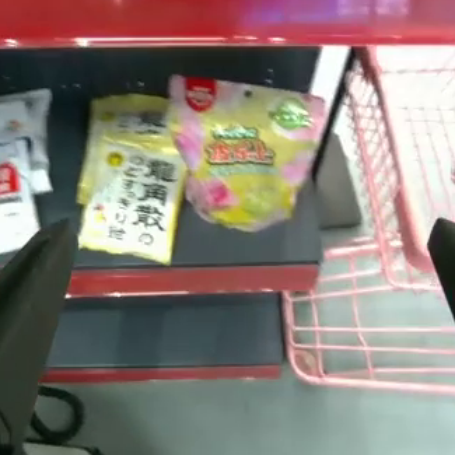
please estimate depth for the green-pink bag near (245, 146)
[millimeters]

534 mm

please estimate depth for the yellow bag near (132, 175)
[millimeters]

654 mm

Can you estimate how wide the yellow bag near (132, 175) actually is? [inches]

4.8 in

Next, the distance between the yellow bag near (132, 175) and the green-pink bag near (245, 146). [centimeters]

19.5 cm

